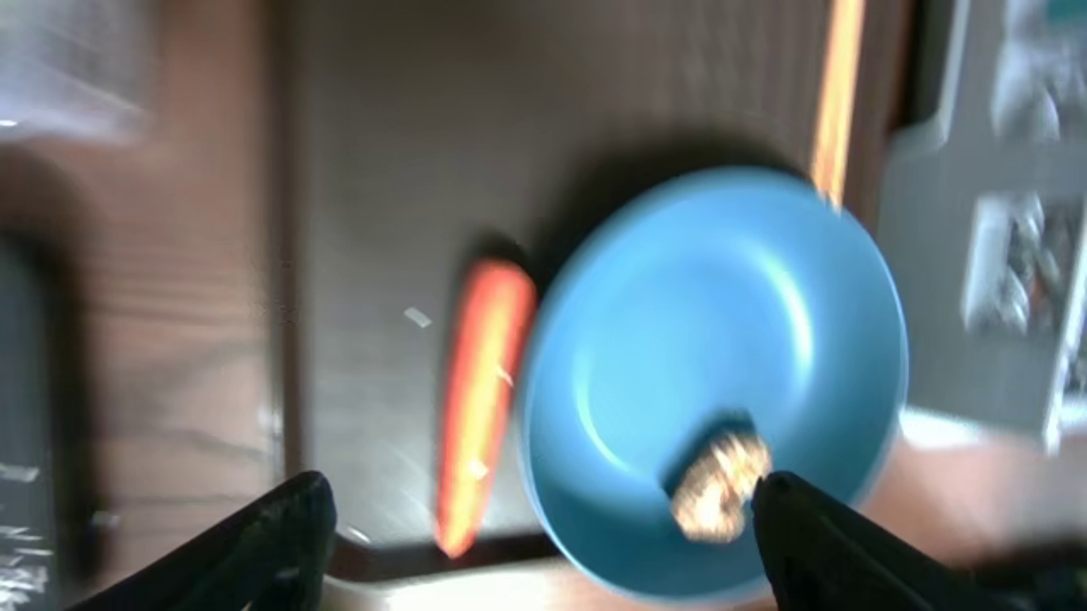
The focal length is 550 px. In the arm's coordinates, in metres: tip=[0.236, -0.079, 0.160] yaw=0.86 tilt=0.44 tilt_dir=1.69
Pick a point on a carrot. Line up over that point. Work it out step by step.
Carrot: at (500, 291)
Going straight down, the gripper lands at: (435, 331)
Gap right in the picture ≈ 0.024 m
Gap up in the picture ≈ 0.021 m
Picture right, in the arm's axes = (cos(yaw), sin(yaw)) = (cos(0.86), sin(0.86)) = (0.652, 0.758)
Picture up, in the arm's axes = (-sin(yaw), cos(yaw)) = (-0.758, 0.652)
Move = gap right · picture right + gap up · picture up = 0.024 · (0.652, 0.758) + 0.021 · (-0.758, 0.652) = (0.000, 0.032) m
Target = tip + move = (0.236, -0.079) + (0.000, 0.032) = (0.236, -0.047) m
Length of the move = √(0.000² + 0.032²) = 0.032 m
Lined up before the move (within 0.02 m)? 0.032 ≥ 0.02, so no
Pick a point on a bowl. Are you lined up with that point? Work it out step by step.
Bowl: at (719, 321)
Going straight down, the gripper lands at: (435, 331)
Gap right in the picture ≈ 0.148 m
Gap up in the picture ≈ 0.000 m
Picture right, in the arm's axes = (cos(yaw), sin(yaw)) = (cos(0.86), sin(0.86)) = (0.652, 0.758)
Picture up, in the arm's axes = (-sin(yaw), cos(yaw)) = (-0.758, 0.652)
Move = gap right · picture right + gap up · picture up = 0.148 · (0.652, 0.758) + 0.000 · (-0.758, 0.652) = (0.096, 0.112) m
Target = tip + move = (0.236, -0.079) + (0.096, 0.112) = (0.332, 0.033) m
Length of the move = √(0.096² + 0.112²) = 0.148 m
Lined up (within 0.02 m)? 0.148 ≥ 0.02, so no
